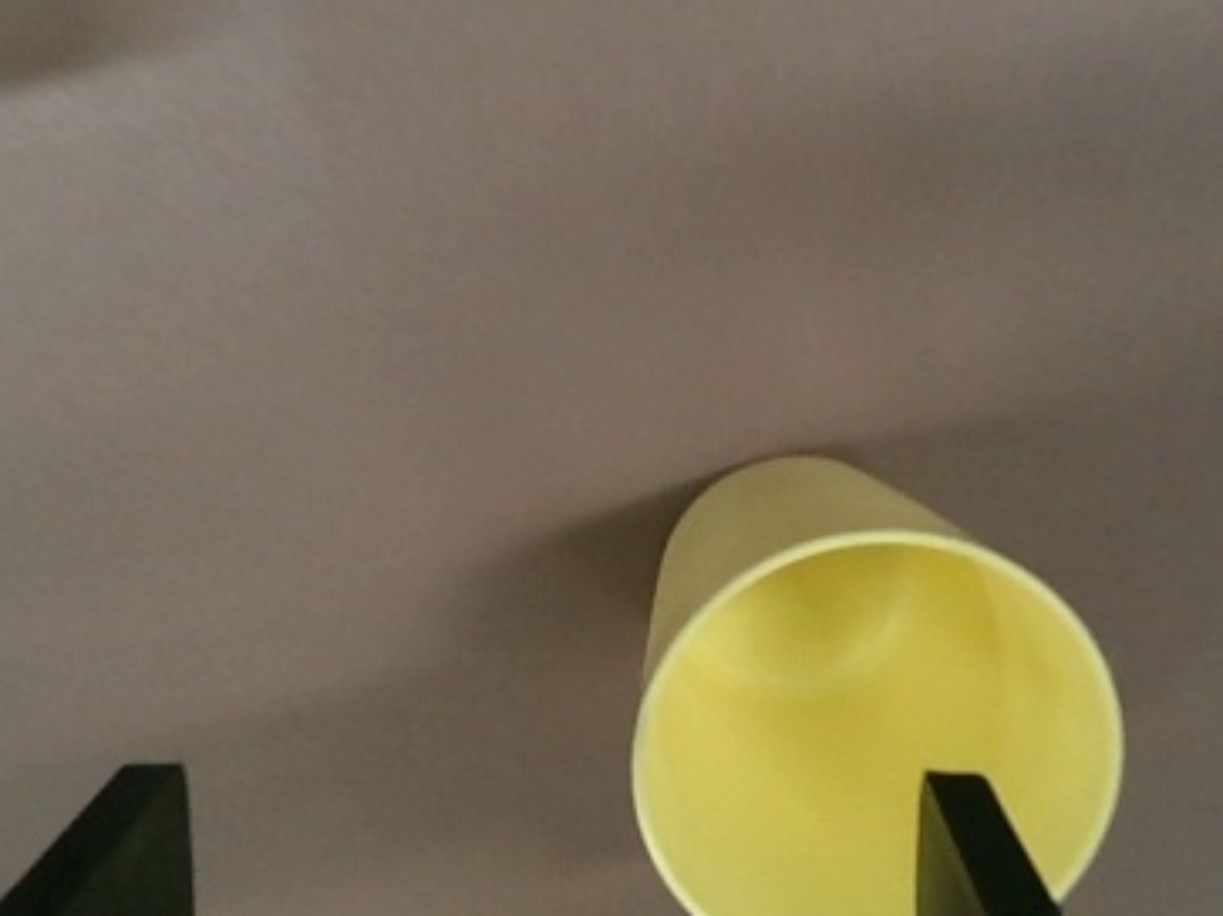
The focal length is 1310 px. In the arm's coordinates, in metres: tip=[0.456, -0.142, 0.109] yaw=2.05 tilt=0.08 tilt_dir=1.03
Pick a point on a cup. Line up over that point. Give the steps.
Cup: pixel (843, 648)
Where the gripper would land: (564, 570)
Offset right in the image: about 0.061 m
Offset up in the image: about -0.020 m
Image right, in the arm's axes = (cos(yaw), sin(yaw)) = (cos(2.05), sin(2.05)) = (-0.461, 0.887)
Image up, in the arm's axes = (-sin(yaw), cos(yaw)) = (-0.887, -0.461)
Move = offset right * image right + offset up * image up = 0.061 * (-0.461, 0.887) + (-0.020) * (-0.887, -0.461) = (-0.010, 0.063) m
Target = tip + move = (0.456, -0.142) + (-0.010, 0.063) = (0.446, -0.079) m
Distance to move = sqrt((-0.010)^2 + 0.063^2) = 0.064 m
Already lined up (within 0.02 m)? 0.064 >= 0.02, so no
